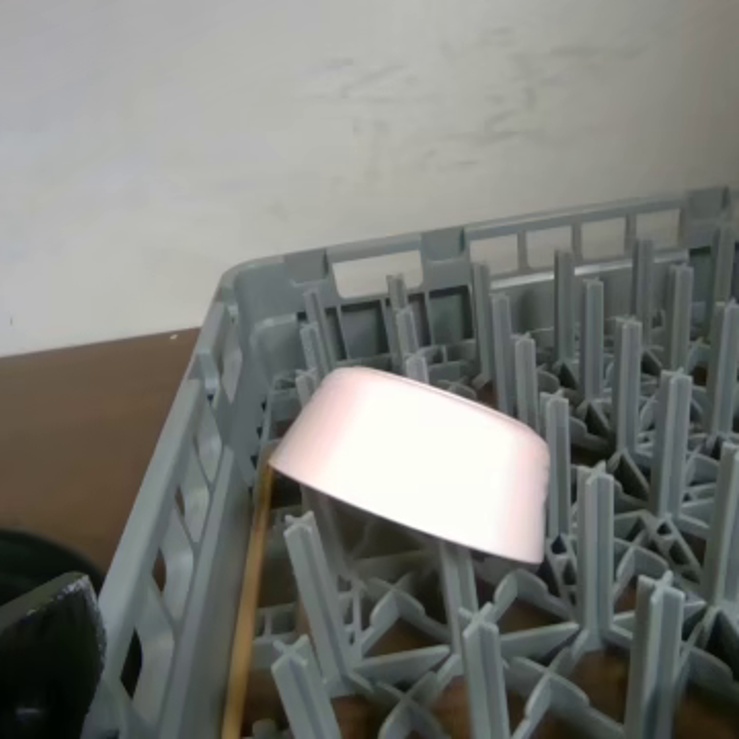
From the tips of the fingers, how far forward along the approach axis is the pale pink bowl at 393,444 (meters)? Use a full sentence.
To be level with the pale pink bowl at 393,444, the gripper must still advance 0.132 m.
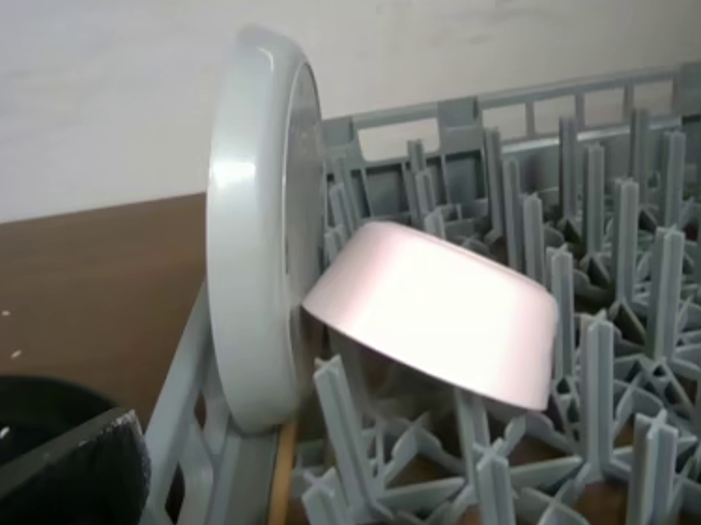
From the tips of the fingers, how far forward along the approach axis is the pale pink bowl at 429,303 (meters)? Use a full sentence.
To be level with the pale pink bowl at 429,303, the gripper must still advance 0.129 m.
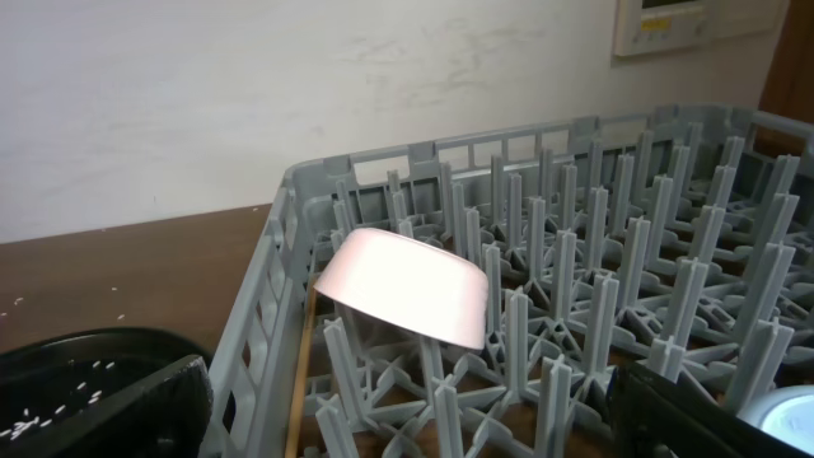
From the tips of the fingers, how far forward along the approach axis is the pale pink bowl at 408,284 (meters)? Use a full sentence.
To be level with the pale pink bowl at 408,284, the gripper must still advance 0.128 m.
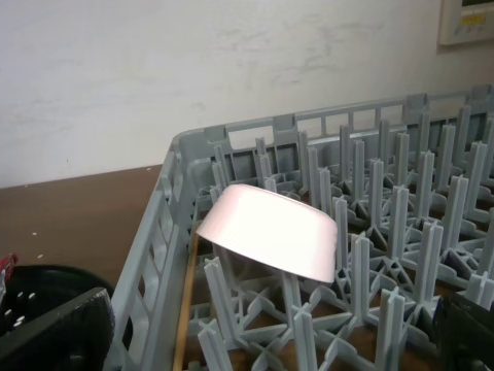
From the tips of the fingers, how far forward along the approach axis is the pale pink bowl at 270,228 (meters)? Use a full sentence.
To be level with the pale pink bowl at 270,228, the gripper must still advance 0.129 m.
